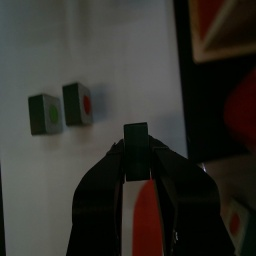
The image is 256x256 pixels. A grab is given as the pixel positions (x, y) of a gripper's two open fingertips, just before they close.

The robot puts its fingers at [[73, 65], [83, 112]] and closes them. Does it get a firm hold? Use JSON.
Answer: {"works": false, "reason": "finger_hits_object"}

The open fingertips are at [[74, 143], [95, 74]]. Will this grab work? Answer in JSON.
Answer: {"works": true}

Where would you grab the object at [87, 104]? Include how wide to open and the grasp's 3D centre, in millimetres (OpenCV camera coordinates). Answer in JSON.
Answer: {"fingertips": [[78, 68], [86, 146]], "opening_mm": 76, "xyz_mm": [-61, -21, 204]}

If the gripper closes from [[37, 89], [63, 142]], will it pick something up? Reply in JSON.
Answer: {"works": true}

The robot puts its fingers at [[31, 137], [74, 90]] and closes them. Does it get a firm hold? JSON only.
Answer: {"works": false, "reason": "blocked"}

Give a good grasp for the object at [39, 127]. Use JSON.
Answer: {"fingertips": [[42, 84], [57, 148]]}

